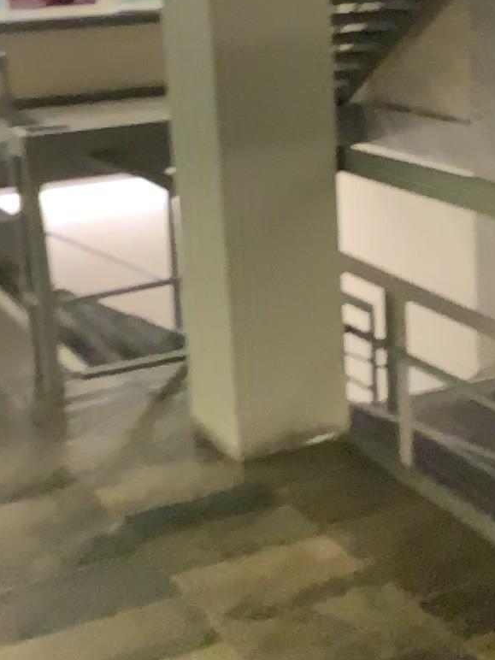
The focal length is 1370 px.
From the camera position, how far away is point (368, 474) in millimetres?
3915

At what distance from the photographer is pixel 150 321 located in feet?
16.1

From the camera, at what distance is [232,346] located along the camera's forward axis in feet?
13.2

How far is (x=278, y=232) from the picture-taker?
392 centimetres

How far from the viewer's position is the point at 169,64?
4.02 metres

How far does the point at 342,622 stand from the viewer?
10.2 feet

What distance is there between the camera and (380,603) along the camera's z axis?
10.5 feet

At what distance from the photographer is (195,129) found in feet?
13.1

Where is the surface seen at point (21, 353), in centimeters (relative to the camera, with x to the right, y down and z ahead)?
(-77, 8, 483)

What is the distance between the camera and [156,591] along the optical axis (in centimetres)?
334
